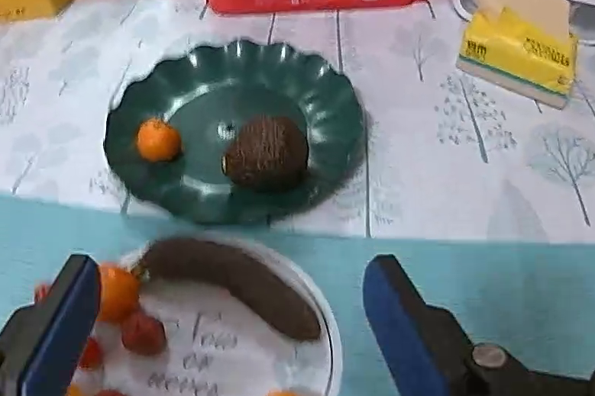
How far off is the avocado near 266,159 from the orange near 117,282? [m] No need to be exact. Format: JSON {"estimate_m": 0.14}
Looking at this photo, is the avocado near 266,159 or the orange near 117,282 farther from where the picture was taken? Format: JSON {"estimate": "avocado"}
How much jaw opening does the avocado near 266,159 require? [m] No need to be exact. Format: JSON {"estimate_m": 0.07}
